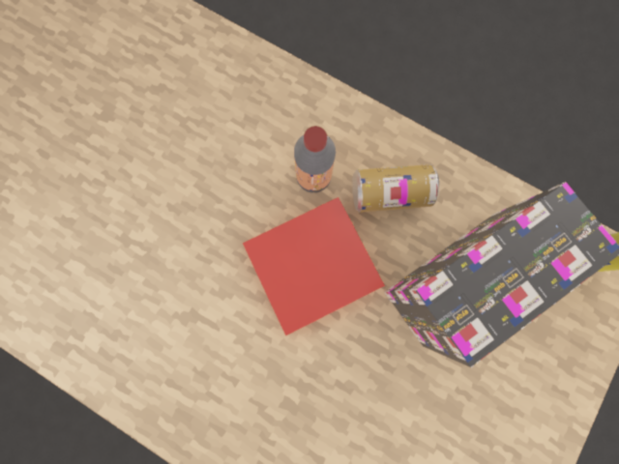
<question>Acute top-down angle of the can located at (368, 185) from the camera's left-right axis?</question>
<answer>approximately 4 degrees</answer>
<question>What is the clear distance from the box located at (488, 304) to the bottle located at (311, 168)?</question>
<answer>approximately 19.1 centimetres</answer>
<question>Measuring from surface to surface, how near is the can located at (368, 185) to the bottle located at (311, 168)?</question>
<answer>approximately 3.3 centimetres</answer>
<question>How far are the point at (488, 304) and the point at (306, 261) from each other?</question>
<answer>approximately 25.6 centimetres</answer>
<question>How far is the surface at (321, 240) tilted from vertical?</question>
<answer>approximately 90 degrees</answer>
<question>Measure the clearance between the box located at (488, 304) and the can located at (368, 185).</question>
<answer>approximately 6.6 centimetres</answer>
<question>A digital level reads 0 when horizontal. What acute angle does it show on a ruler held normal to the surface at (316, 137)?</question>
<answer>approximately 90 degrees</answer>
